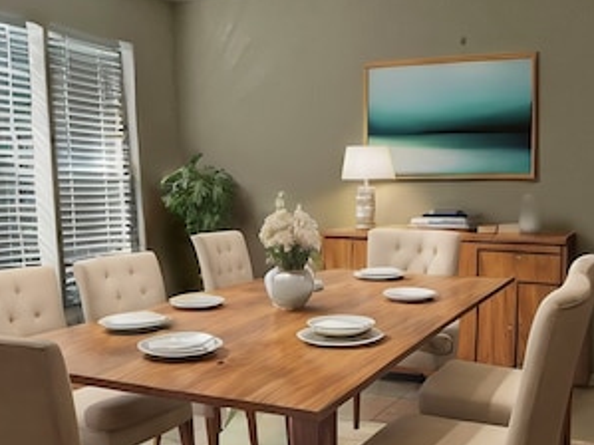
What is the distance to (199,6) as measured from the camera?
550 cm

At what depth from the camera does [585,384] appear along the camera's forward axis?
437 cm

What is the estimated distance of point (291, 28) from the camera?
17.1 ft

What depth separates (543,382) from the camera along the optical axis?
1.66 meters

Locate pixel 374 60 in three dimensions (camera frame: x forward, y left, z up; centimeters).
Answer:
(495, -50, 103)

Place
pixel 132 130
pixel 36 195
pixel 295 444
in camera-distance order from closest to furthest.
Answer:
pixel 295 444 < pixel 36 195 < pixel 132 130

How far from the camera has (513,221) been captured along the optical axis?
4.60 m

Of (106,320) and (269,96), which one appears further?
(269,96)

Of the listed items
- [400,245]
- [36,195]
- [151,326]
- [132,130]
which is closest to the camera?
[151,326]

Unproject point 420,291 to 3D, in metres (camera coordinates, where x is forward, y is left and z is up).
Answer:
(2.80, -0.47, -0.26)

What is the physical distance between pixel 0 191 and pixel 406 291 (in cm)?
250

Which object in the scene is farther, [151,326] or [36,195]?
[36,195]

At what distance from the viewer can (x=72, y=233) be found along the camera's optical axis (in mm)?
4630

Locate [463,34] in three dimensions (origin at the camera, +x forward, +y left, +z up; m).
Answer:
(4.68, -1.02, 1.13)

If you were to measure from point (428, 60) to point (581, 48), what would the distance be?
2.94 ft

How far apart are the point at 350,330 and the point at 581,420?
2298 mm

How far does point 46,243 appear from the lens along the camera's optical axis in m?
4.42

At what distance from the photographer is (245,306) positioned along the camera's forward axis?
2.64 metres

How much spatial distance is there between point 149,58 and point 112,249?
1.38 metres

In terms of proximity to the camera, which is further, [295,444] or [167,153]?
[167,153]

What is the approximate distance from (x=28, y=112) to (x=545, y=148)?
120 inches

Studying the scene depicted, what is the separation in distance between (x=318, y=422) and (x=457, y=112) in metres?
3.52

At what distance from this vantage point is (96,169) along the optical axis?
489cm
